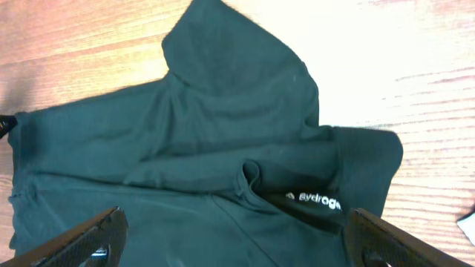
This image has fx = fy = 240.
- Is the shirt at x=208, y=148 or the white-lettered label at x=315, y=200 nearer my end effector? Use a full sentence.
- Weighing the shirt at x=208, y=148 against the white-lettered label at x=315, y=200, the one closer to the hand is the white-lettered label.
